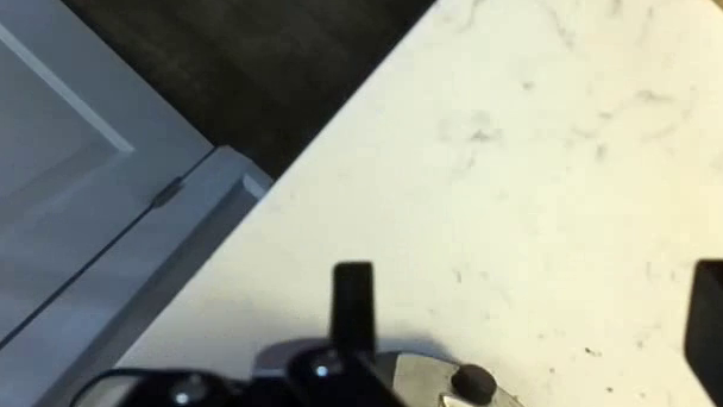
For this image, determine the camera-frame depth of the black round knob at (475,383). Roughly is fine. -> 0.5 m
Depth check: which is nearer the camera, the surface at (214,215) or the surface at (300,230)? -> The surface at (300,230)
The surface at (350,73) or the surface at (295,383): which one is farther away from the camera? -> The surface at (350,73)
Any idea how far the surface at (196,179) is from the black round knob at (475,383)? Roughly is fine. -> 0.9 m
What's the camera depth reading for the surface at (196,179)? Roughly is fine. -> 1.4 m
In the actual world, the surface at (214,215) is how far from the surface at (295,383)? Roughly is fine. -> 1.3 m
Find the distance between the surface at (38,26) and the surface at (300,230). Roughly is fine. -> 1.1 m
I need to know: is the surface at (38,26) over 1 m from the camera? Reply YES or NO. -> YES
